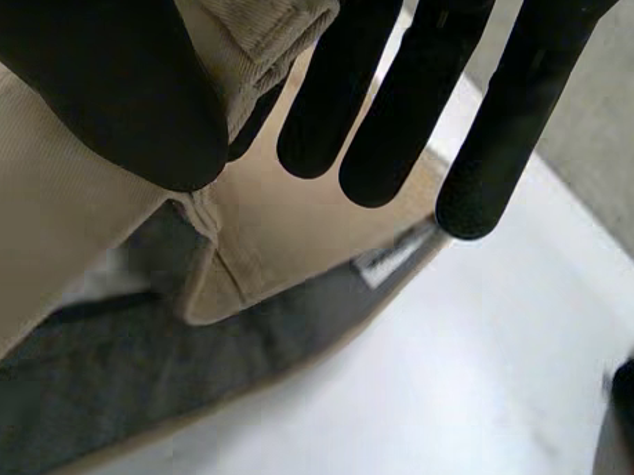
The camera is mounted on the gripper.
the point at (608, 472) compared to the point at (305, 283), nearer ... the point at (305, 283)
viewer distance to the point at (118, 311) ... 19 cm
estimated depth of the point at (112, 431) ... 16 cm
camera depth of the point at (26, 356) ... 16 cm
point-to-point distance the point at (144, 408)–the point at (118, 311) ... 4 cm
